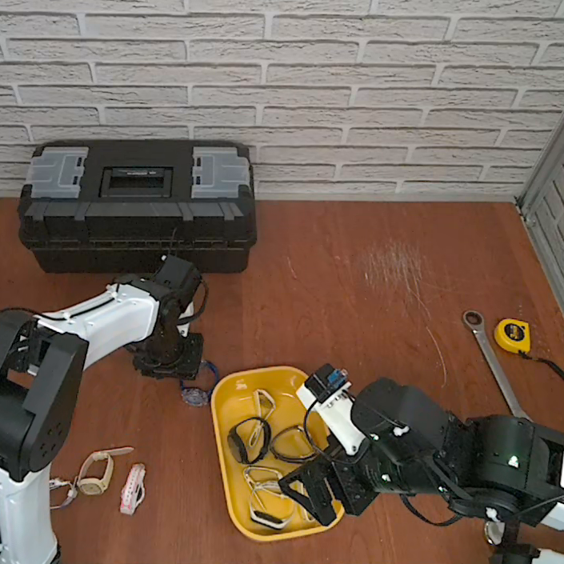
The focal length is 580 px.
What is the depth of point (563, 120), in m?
1.109
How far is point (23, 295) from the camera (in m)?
1.069
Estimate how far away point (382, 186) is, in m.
1.259
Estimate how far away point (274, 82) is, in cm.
106.3
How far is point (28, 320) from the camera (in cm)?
54.8
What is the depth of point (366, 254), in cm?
114.2
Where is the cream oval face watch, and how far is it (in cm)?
(258, 517), 81.4 cm
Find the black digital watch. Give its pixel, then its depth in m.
(248, 438), 0.886 m
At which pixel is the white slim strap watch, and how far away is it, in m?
(266, 405), 0.911 m
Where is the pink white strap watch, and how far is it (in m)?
(132, 494), 0.816 m
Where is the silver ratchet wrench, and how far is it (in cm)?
(474, 319), 104.1 cm
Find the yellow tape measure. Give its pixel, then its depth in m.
(514, 336), 0.996 m
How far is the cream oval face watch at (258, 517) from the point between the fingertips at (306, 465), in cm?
16.5
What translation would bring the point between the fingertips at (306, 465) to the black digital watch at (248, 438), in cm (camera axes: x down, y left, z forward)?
2.5, 6.3, 18.1
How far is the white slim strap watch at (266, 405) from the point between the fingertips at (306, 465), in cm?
20.9
